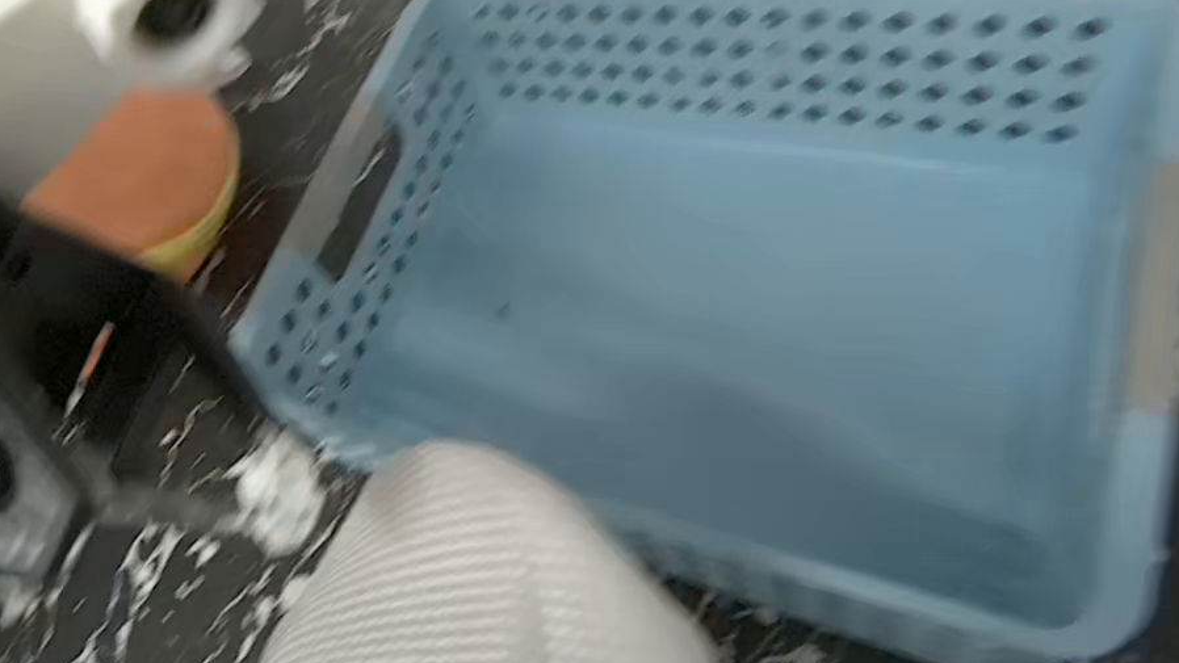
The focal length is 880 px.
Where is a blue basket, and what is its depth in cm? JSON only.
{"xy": [756, 247], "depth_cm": 38.6}
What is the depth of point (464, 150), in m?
0.454
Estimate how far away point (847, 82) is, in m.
0.365
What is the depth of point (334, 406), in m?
0.398
